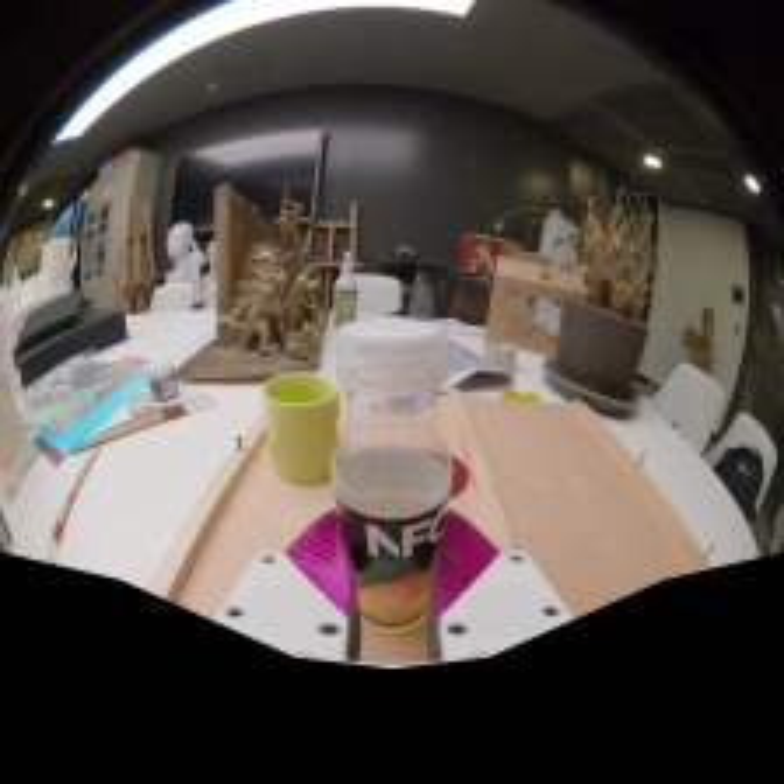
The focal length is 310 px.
Can I get the width of the yellow-green cup (meters)? No need to be exact. Leave out the unit.
0.07

Of the wooden table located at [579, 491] and the yellow-green cup, which is a longer way from the camera?
wooden table

I want to know how far the wooden model located at [271, 281] is from the yellow-green cup located at [306, 425]. (Unit: meters) No need to be exact. Leave out the unit.
0.38

